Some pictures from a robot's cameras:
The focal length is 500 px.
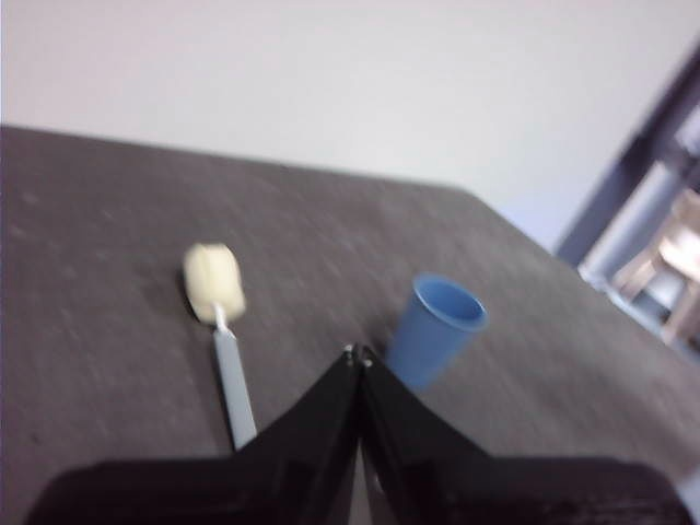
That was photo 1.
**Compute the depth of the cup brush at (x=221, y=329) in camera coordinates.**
Approximately 47.8 centimetres.

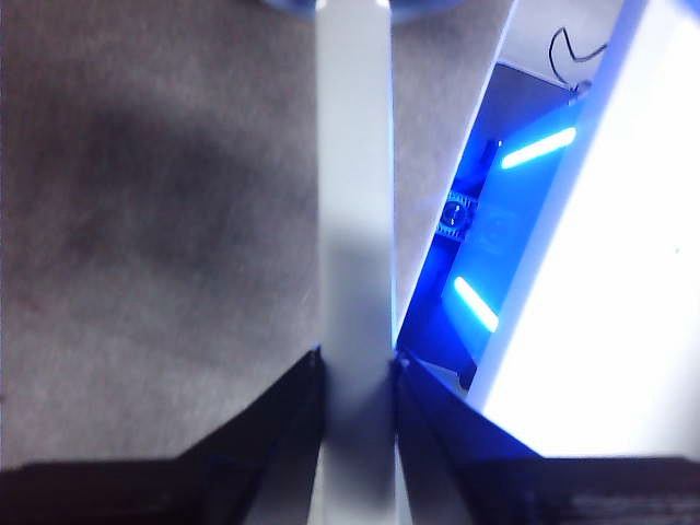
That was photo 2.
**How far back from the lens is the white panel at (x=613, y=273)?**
That's 22.3 centimetres.

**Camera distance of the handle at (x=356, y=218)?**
Looks like 11.3 centimetres.

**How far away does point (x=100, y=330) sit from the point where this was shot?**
Roughly 21.0 centimetres.

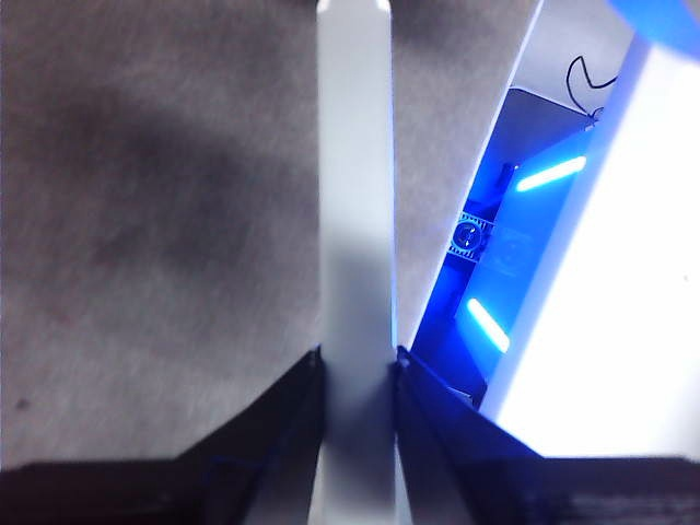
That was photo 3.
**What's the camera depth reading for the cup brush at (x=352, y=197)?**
The depth is 11.3 centimetres.

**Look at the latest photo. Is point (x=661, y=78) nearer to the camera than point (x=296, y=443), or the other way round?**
Looks like point (x=296, y=443).

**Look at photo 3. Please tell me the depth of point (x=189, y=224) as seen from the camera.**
Estimated at 21.5 centimetres.

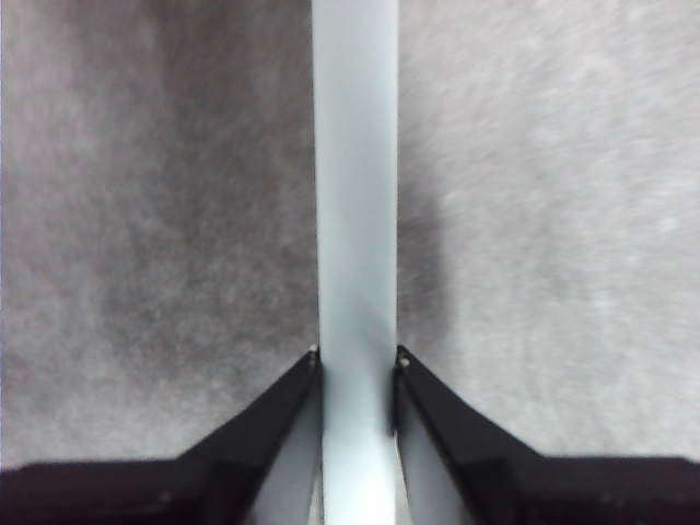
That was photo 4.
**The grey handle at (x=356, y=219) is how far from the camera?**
It's roughly 11.1 centimetres from the lens.

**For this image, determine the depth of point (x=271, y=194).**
About 14.6 centimetres.

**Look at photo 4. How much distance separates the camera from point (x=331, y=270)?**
Looks like 11.2 centimetres.

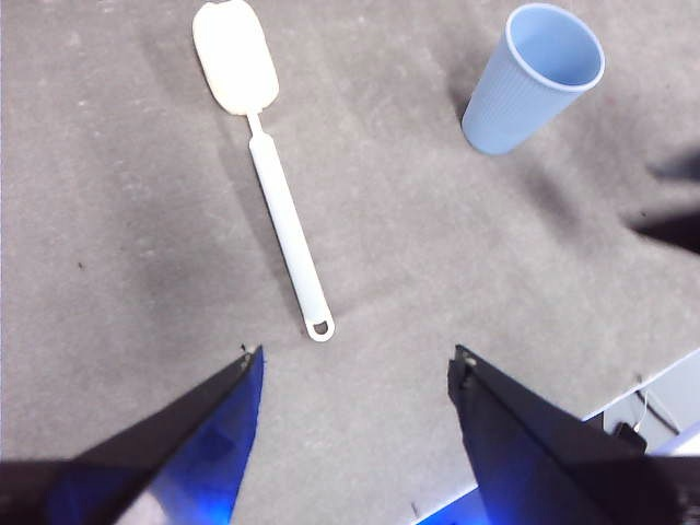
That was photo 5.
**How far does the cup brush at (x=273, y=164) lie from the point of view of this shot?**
About 38.7 centimetres from the camera.

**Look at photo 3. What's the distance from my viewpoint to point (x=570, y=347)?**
22.9 centimetres, roughly.

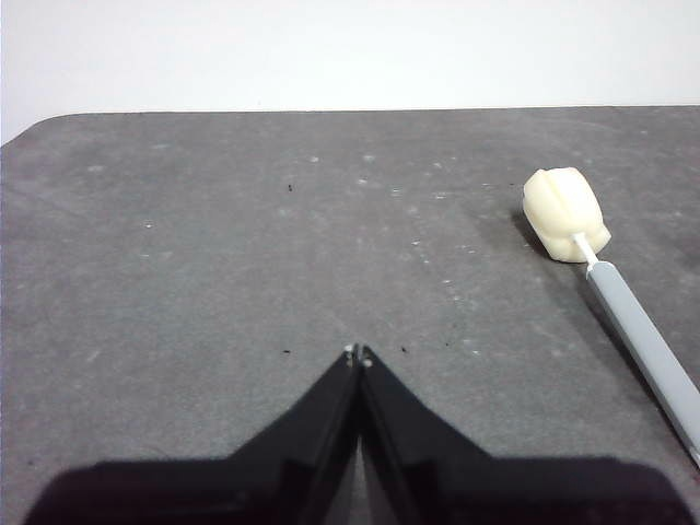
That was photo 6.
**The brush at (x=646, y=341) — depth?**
Its depth is about 29.4 centimetres.

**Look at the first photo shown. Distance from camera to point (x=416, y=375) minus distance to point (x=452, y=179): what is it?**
Looks like -69.4 centimetres.

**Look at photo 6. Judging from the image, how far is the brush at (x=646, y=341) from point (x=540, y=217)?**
Around 14.0 centimetres, point to point.

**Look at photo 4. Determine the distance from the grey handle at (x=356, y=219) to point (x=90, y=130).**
Just about 8.2 centimetres.

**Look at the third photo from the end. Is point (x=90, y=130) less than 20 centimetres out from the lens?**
yes

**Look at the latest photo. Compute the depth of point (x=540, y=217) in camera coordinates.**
The camera is 40.3 centimetres from point (x=540, y=217).

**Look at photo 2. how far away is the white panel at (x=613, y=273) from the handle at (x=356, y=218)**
Looks like 15.9 centimetres.

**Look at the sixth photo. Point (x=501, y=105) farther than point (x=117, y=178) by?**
Roughly 25.0 centimetres.

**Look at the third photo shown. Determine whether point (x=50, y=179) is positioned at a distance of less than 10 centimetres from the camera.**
no

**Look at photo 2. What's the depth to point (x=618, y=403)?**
Somewhere near 23.3 centimetres.

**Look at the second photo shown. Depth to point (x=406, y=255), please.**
I'd estimate 21.5 centimetres.

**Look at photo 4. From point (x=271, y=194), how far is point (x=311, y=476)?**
My estimate is 7.8 centimetres.

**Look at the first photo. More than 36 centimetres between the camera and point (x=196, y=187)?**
yes

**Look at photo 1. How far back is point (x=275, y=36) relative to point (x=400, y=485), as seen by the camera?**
Roughly 71.7 centimetres farther from the camera.

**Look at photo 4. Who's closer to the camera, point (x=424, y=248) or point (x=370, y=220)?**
I'd say point (x=370, y=220).

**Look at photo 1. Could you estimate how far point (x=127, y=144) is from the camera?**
Somewhere near 77.4 centimetres.

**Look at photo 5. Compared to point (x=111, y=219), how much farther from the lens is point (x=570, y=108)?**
14.7 centimetres more distance.

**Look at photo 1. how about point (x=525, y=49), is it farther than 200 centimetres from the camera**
no

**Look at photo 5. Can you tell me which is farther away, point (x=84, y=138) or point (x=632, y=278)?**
Point (x=632, y=278), by depth.

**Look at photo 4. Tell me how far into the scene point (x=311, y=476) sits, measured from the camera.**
11.4 centimetres.

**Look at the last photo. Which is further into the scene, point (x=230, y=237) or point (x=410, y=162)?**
Farther: point (x=410, y=162)

